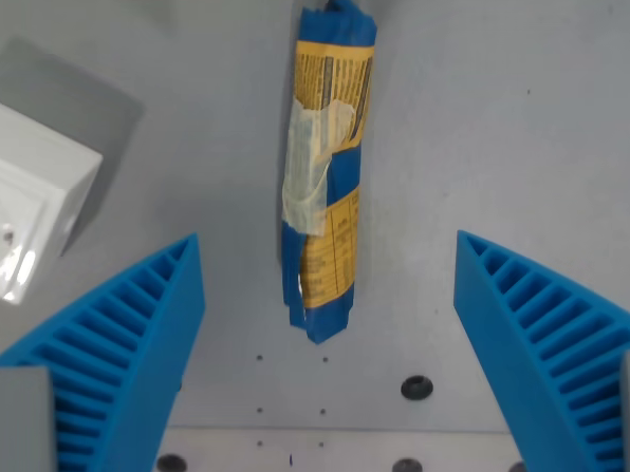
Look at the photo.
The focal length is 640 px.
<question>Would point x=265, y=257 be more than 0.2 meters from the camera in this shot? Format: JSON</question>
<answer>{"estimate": true}</answer>
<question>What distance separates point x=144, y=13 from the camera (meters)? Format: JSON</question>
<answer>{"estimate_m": 0.277}</answer>
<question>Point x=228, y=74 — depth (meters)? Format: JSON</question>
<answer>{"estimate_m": 0.287}</answer>
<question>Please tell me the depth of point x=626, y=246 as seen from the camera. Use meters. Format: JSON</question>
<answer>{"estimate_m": 0.321}</answer>
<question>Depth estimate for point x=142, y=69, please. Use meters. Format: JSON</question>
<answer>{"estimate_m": 0.286}</answer>
